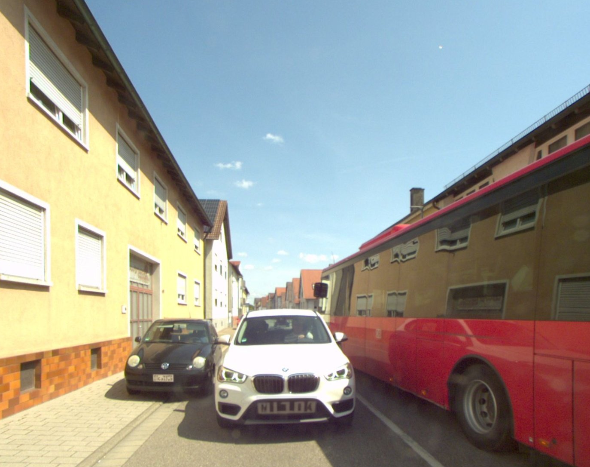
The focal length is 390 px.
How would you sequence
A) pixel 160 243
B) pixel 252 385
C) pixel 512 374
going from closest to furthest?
pixel 512 374 < pixel 252 385 < pixel 160 243

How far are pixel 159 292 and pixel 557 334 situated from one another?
497 inches

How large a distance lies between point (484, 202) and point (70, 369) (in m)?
7.29

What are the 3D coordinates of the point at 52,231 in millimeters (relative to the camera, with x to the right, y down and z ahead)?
(-4316, -25, 6952)

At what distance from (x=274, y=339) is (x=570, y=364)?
5.36m

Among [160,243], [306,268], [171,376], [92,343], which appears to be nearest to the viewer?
[171,376]

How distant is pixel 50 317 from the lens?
648 cm

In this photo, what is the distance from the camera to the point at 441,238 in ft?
17.6

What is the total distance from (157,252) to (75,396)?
7.17 meters

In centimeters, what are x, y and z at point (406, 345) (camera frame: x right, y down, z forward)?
(171, 170, 582)

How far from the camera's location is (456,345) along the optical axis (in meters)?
4.48

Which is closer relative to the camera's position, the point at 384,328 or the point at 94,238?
the point at 384,328

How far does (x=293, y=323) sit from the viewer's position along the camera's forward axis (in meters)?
6.26

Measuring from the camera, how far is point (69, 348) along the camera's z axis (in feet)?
23.0

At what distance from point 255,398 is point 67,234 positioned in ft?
17.7

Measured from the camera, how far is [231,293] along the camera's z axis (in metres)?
45.1

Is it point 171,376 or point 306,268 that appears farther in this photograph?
point 306,268

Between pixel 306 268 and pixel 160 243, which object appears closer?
pixel 160 243

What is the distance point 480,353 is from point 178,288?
14534mm

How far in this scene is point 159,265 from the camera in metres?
13.7

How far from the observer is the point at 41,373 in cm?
590

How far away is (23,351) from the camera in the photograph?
18.6 feet

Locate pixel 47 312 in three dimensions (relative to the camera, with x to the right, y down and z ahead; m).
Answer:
(-4.25, 1.34, 6.40)
